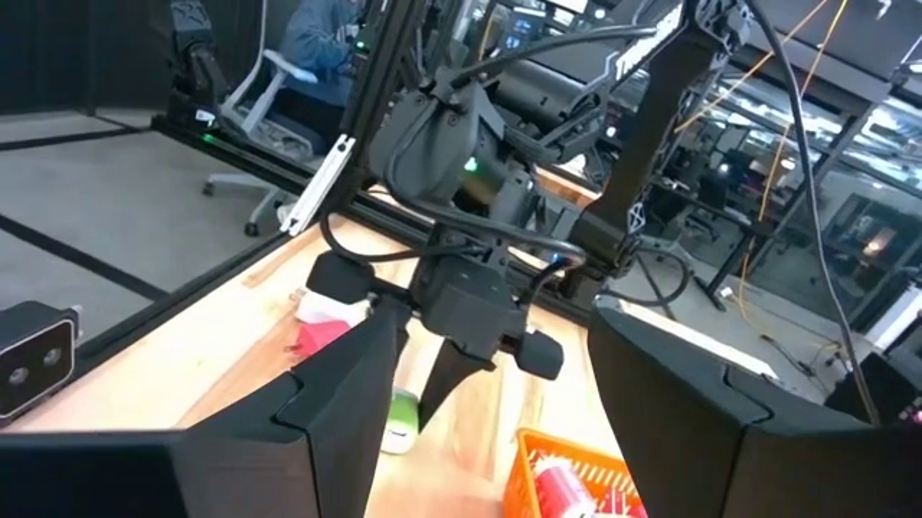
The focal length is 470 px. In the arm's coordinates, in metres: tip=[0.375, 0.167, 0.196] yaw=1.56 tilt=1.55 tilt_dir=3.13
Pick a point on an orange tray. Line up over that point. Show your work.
Orange tray: pixel (602, 472)
Going straight down, the gripper lands: below the image
Offset right in the image ~ 0.164 m
Offset up in the image ~ 0.165 m
Image right, in the arm's axes = (cos(yaw), sin(yaw)) = (cos(1.56), sin(1.56)) = (0.011, 1.000)
Image up, in the arm's axes = (-sin(yaw), cos(yaw)) = (-1.000, 0.011)
Move = offset right * image right + offset up * image up = 0.164 * (0.011, 1.000) + 0.165 * (-1.000, 0.011) = (-0.163, 0.166) m
Goal = tip + move = (0.375, 0.167) + (-0.163, 0.166) = (0.212, 0.333) m
Distance to move = sqrt((-0.163)**2 + 0.166**2) = 0.233 m
Lined up before moving (within 0.02 m)? 0.233 >= 0.02, so no
